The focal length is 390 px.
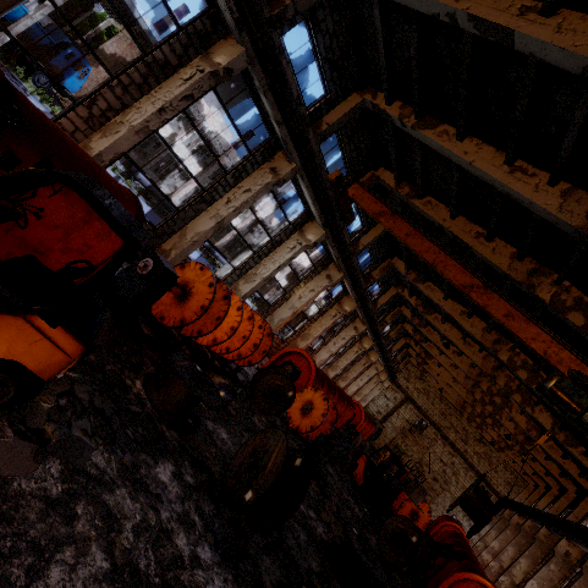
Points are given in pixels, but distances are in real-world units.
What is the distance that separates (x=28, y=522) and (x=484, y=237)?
15523mm

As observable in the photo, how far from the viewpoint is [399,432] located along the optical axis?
45.5m

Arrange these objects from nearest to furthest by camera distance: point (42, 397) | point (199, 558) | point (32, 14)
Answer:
1. point (42, 397)
2. point (199, 558)
3. point (32, 14)

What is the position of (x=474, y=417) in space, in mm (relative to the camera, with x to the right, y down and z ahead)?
(18792, 12573, 40692)

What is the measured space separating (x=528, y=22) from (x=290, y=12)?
5.96 m

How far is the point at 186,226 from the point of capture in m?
13.7

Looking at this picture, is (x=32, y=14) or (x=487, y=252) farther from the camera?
(x=32, y=14)

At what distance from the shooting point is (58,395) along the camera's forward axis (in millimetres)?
5364

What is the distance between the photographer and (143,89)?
9828 millimetres

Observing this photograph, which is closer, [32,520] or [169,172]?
[32,520]

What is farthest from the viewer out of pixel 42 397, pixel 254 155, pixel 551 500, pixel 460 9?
pixel 551 500

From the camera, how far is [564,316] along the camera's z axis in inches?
516

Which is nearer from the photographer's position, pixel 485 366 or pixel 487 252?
pixel 487 252

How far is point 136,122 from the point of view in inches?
377

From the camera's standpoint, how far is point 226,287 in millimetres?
11569

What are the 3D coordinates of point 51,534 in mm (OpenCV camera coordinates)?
(-2308, 2283, 4075)

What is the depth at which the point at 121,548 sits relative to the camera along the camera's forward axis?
4707mm

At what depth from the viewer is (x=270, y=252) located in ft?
58.0

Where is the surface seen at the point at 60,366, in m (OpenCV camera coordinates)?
(-2.54, 0.76, 4.50)

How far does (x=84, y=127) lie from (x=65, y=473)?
8317 mm

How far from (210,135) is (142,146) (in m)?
28.8

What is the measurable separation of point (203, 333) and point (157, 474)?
521 cm

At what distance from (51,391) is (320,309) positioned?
20.4 metres
